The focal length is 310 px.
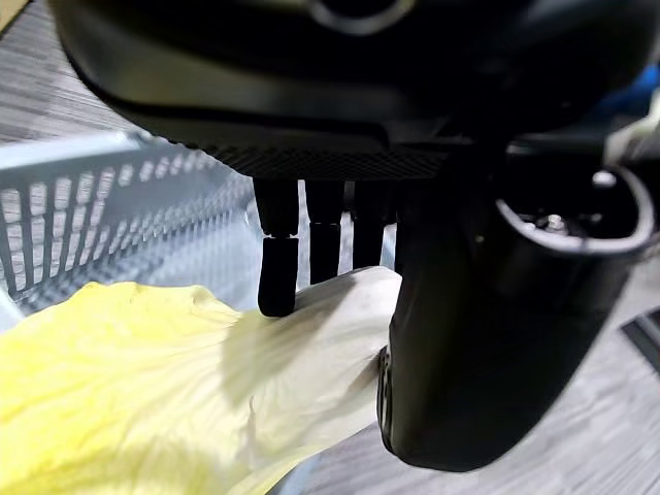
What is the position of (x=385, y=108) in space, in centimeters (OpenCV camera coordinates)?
(0.6, -2.4, 4.9)

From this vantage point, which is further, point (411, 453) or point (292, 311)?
point (292, 311)

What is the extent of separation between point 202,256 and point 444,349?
0.368 m

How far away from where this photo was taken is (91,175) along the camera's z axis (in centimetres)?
21.4

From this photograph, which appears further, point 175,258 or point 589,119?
point 175,258

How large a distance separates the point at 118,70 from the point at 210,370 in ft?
0.385

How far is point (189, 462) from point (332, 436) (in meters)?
0.053

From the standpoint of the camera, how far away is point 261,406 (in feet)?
0.403

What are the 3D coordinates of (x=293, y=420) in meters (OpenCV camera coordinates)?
(-0.020, 0.063, 0.124)

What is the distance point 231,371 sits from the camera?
131mm

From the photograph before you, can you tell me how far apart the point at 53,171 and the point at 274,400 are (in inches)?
7.85

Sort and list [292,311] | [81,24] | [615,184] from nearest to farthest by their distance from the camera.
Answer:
1. [81,24]
2. [615,184]
3. [292,311]

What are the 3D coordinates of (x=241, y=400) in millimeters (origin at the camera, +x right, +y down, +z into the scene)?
(-40, 55, 123)

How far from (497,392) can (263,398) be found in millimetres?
91

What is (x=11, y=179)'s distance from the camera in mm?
177

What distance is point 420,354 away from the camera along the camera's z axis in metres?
0.071

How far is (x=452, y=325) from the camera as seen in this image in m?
0.060

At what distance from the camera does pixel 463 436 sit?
0.245 ft

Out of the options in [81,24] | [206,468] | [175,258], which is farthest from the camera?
[175,258]

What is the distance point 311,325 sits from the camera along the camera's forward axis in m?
0.141

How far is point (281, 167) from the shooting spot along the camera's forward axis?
0.074 meters

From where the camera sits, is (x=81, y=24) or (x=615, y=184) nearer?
(x=81, y=24)

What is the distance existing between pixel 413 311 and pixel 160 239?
1.143 feet
